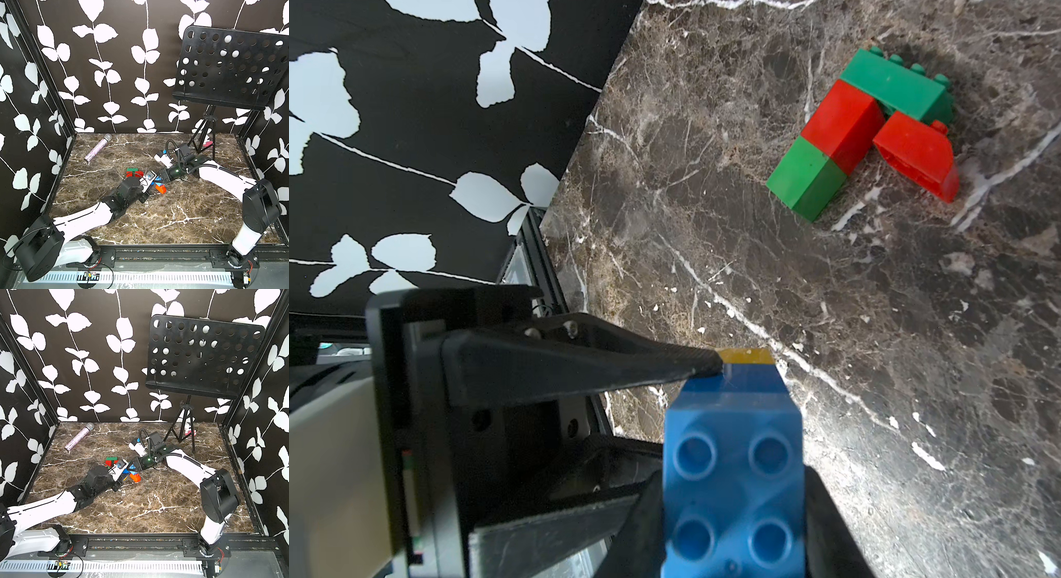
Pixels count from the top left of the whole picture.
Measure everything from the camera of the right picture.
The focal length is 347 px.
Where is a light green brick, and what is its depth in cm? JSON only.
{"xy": [808, 176], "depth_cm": 22.9}
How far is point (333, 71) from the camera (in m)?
0.40
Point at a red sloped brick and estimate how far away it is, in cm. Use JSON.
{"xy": [914, 152], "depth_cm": 18.8}
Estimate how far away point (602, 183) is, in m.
0.46
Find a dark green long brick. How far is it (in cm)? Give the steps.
Position in the image: (896, 85)
Edges: (854, 56), (950, 121)
Span in the image = sqrt((950 - 854)**2 + (121 - 56)**2) = 116 px
True span ~ 6.9 cm
Depth = focal length * true span / span in the image = 347 * 6.9 / 116 = 20.6 cm
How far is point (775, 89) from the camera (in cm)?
29.5
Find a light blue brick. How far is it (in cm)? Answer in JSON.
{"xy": [732, 505], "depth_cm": 7.8}
